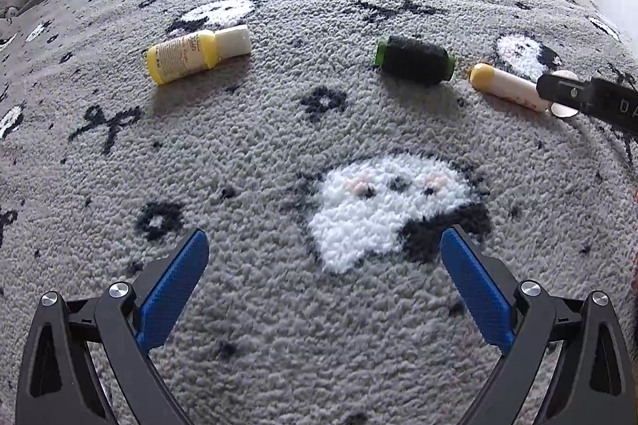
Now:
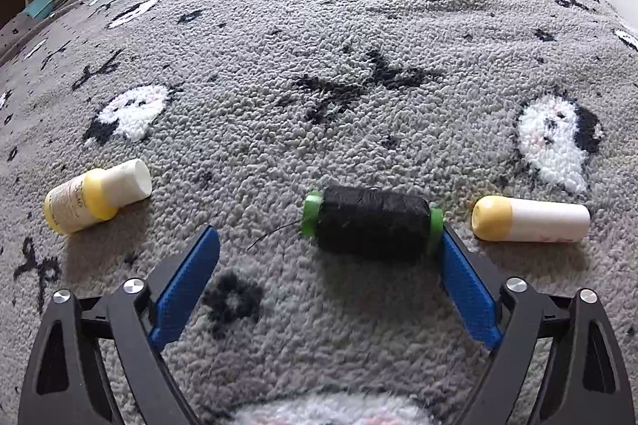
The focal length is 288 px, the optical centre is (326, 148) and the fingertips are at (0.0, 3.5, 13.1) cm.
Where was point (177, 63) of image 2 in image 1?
out of view
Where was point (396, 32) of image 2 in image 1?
out of view
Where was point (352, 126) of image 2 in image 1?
[393, 26]
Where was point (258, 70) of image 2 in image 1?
out of view
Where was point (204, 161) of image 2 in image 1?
[295, 35]
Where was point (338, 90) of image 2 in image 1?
[382, 10]
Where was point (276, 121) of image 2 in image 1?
[344, 19]
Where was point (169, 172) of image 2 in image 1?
[266, 40]
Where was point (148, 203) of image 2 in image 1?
[248, 57]
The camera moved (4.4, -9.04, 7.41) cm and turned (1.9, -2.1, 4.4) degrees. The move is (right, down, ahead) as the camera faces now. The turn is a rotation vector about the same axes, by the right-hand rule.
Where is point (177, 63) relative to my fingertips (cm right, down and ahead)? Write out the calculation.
Match in image 1: out of view, so can't triangulate
Depth by eye: about 21.3 cm
Right of the camera: about -12.7 cm
Down from the camera: about -7.2 cm
Offset = (right, down, depth) - fingertips = (-12.7, -7.2, 21.3) - (0.0, 3.5, 13.1) = (-12.7, -10.7, 8.2) cm
Would the fingertips close on that exact spot? no
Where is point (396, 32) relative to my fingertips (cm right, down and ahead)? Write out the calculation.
Match in image 1: out of view, so can't triangulate
Depth by eye: about 20.7 cm
Right of the camera: about 5.4 cm
Down from the camera: about -9.0 cm
Offset = (right, down, depth) - fingertips = (5.4, -9.0, 20.7) - (0.0, 3.5, 13.1) = (5.4, -12.5, 7.6) cm
Would the fingertips close on that exact spot? no
